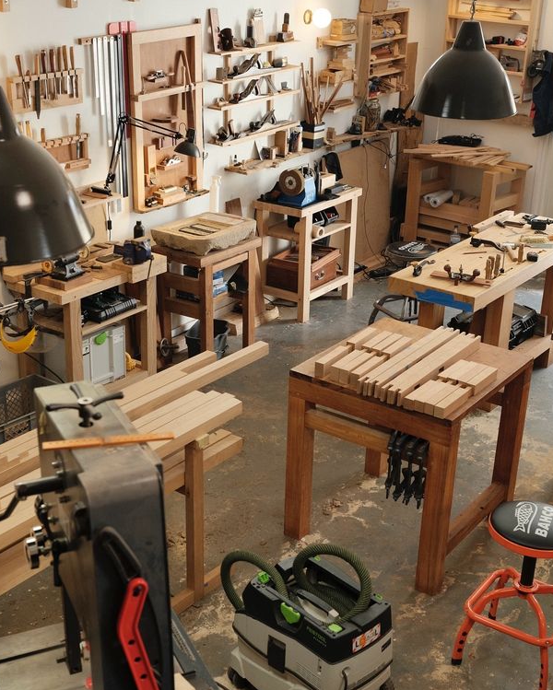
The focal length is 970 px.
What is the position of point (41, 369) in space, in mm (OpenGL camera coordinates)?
(-1507, -160, -6196)

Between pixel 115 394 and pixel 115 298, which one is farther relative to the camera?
pixel 115 298

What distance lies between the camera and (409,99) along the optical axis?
9.18 m

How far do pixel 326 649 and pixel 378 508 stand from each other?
1789 mm

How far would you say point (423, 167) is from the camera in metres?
8.99

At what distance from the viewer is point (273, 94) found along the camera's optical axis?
750 centimetres

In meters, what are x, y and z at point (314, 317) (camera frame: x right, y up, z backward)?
(0.31, 0.23, -7.92)

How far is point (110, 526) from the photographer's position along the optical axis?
5.84 ft

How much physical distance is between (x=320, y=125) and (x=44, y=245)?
6103 mm

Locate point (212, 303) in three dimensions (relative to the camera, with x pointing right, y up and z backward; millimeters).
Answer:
(-445, 288, -6705)

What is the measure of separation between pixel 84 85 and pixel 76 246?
161 inches

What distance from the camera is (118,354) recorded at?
20.4 feet

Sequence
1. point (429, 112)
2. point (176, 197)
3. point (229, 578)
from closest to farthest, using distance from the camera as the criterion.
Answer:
1. point (229, 578)
2. point (429, 112)
3. point (176, 197)

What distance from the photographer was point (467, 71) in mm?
4694

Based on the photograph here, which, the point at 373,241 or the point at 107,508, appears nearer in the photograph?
the point at 107,508

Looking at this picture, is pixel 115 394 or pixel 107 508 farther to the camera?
pixel 115 394

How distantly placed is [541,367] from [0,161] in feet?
18.6

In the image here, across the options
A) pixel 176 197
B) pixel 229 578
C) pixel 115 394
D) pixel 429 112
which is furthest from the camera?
pixel 176 197

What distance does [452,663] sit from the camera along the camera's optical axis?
4224mm

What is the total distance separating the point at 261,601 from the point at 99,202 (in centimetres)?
322

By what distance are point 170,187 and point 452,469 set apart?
10.9ft

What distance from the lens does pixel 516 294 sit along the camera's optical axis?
334 inches

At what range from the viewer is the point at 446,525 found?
4559mm
